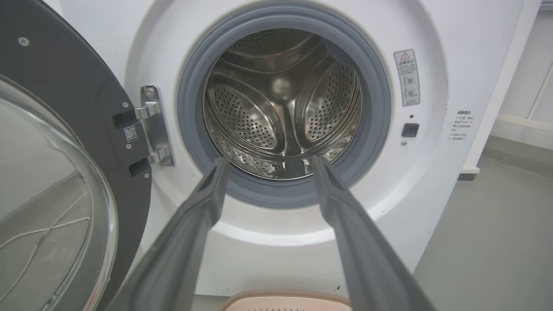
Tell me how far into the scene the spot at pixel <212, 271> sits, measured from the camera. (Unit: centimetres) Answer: 49.3 cm
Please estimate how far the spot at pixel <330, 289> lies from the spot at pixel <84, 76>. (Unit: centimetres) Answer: 61.7 cm
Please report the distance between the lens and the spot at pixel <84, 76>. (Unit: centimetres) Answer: 23.2 cm
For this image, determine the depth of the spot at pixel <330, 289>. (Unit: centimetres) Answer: 51.1 cm
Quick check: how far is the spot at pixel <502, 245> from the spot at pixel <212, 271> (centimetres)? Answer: 96.6 cm
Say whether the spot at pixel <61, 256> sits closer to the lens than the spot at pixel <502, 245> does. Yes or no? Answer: yes
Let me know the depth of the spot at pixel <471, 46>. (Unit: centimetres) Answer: 26.7 cm
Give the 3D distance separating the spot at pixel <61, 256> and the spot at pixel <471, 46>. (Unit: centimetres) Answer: 58.6 cm
